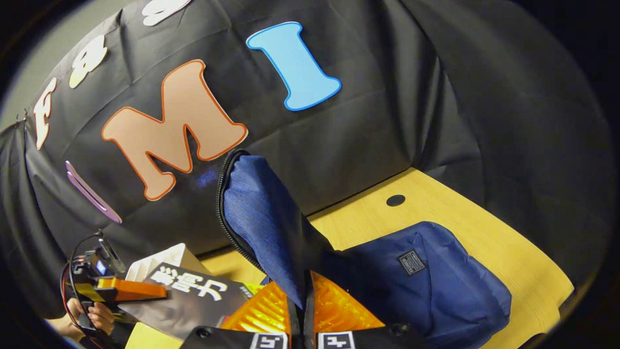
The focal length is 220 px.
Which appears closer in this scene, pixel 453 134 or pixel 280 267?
pixel 280 267

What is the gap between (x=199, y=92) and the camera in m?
0.436

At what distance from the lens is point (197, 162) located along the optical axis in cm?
48.8

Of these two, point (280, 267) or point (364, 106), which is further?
point (364, 106)

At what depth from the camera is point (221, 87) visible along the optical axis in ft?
1.474

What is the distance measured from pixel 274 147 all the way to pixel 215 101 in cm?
20.6

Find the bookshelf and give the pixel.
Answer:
[162, 258]

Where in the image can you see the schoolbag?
(428, 286)

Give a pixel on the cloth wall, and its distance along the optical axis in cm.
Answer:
[382,96], 52.0 cm

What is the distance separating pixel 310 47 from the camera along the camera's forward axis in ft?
1.506

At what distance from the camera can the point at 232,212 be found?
0.114 metres

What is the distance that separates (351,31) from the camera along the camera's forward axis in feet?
1.537

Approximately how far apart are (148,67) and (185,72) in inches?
5.71

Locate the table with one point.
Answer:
(493, 240)

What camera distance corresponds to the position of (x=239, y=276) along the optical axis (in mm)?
506

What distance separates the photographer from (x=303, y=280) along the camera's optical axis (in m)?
0.111

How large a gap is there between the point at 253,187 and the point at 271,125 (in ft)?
1.341

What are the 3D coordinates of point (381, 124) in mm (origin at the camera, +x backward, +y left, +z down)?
(-547, -199, -161)

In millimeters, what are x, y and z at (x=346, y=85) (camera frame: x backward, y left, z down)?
(-496, -96, -263)

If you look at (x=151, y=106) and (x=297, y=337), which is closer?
(x=297, y=337)

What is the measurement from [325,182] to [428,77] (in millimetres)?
500
